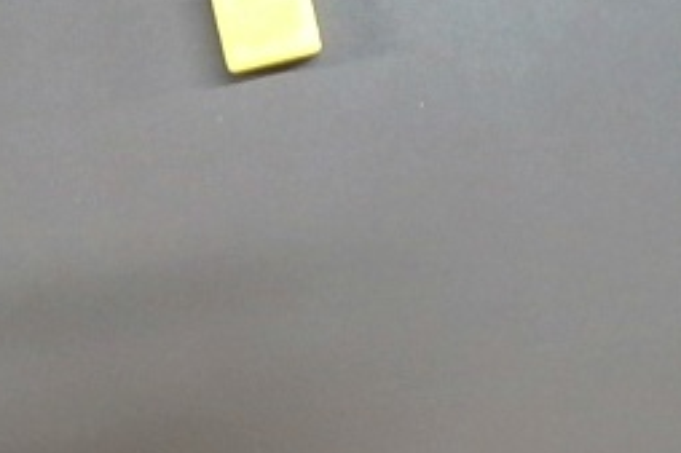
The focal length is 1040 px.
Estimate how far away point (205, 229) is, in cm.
59.9
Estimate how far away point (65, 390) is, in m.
0.62
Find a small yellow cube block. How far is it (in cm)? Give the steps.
Pixel: (266, 17)
Edges: (219, 25), (311, 5)
Size in pixels = √((311 − 219)² + (25 − 5)²) = 94 px
True size ≈ 4.8 cm
Distance from the camera = focal length × true size ÷ size in pixels = 1040 × 4.8 ÷ 94 = 53.1 cm
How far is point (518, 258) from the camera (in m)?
0.60
